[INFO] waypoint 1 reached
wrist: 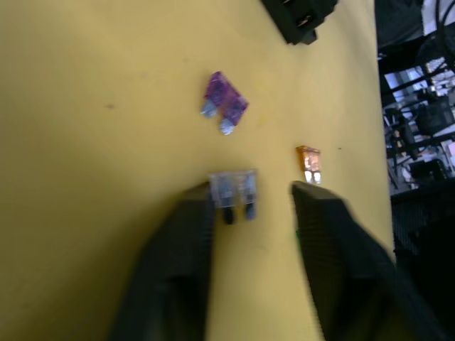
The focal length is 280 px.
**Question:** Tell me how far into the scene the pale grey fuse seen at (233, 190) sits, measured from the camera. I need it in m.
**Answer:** approx. 0.096 meters

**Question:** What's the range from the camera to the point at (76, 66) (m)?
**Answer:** approx. 0.069 meters

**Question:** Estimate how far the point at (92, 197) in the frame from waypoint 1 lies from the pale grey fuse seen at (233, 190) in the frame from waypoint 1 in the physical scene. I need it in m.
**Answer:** approx. 0.046 meters

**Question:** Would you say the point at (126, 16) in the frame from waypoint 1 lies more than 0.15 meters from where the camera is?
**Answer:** no

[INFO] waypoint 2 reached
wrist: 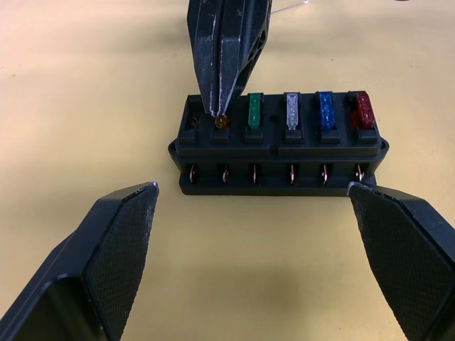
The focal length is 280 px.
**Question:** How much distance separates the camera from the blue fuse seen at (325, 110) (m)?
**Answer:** approx. 0.124 meters

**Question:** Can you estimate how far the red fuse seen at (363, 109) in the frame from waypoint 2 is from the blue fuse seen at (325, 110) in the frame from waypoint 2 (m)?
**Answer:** approx. 0.017 meters

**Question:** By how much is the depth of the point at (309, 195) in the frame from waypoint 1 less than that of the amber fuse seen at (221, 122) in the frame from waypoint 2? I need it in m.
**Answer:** 0.040 meters

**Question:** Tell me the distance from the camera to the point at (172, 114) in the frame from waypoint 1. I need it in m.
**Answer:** approx. 0.088 meters

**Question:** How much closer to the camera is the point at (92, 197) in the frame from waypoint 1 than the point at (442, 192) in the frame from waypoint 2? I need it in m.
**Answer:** 0.067 meters

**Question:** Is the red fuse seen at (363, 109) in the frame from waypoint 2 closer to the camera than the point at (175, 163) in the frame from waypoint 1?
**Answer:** no

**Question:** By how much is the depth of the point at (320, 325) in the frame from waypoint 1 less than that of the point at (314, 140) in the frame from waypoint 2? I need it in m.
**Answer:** 0.048 meters

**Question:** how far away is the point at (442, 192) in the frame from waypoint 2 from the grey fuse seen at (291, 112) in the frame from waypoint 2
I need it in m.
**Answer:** approx. 0.082 meters

